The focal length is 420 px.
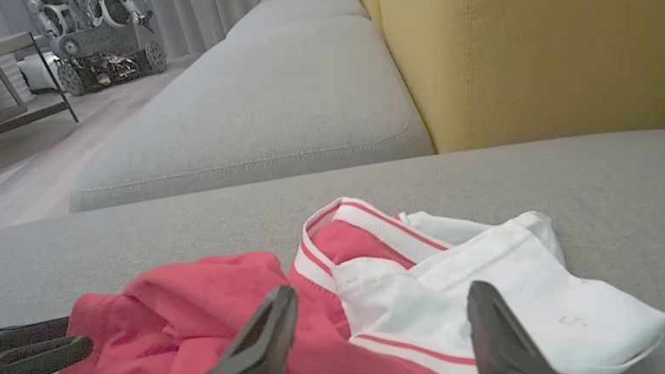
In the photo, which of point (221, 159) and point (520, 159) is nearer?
point (520, 159)

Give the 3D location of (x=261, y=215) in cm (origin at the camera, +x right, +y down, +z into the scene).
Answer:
(-6.1, 2.5, 37.6)

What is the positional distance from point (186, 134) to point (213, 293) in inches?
22.24

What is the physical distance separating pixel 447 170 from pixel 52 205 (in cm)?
153.4

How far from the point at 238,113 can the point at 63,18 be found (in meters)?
3.34

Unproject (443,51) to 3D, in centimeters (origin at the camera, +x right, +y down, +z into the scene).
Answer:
(14.1, -17.0, 55.9)

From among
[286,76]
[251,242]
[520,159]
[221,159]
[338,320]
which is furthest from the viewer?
[286,76]

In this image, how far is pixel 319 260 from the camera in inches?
9.29

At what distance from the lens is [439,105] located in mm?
612

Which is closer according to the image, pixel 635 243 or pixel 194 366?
pixel 194 366

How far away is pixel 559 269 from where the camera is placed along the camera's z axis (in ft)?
0.70

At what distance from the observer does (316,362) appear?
0.473 ft

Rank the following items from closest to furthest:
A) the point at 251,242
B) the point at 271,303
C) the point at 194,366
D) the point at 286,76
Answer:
1. the point at 271,303
2. the point at 194,366
3. the point at 251,242
4. the point at 286,76

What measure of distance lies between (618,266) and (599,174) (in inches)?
5.05

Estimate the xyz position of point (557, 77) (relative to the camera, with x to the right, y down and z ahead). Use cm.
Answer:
(26.1, -12.7, 49.5)

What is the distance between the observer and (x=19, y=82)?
125.39 inches

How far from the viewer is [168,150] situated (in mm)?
669

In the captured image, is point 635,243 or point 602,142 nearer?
point 635,243

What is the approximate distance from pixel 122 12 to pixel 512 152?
11.276 ft

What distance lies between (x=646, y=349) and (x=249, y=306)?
170mm

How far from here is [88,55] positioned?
3130mm

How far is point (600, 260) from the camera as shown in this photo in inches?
9.68

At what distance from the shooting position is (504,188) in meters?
0.34
